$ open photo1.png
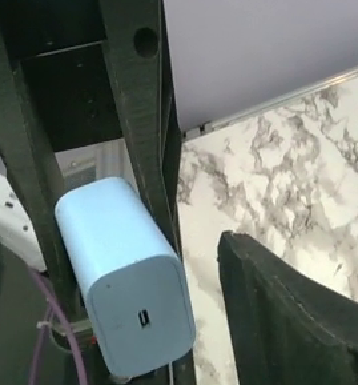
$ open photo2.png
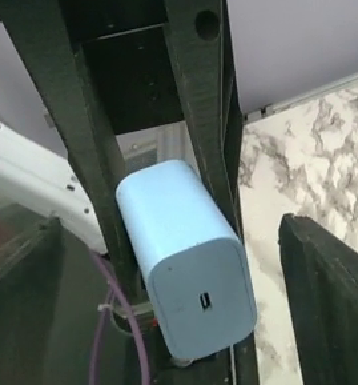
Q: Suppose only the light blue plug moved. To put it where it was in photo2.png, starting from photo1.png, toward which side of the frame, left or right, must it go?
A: right
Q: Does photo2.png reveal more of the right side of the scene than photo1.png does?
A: no
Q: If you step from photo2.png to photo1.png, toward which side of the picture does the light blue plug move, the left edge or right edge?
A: left edge
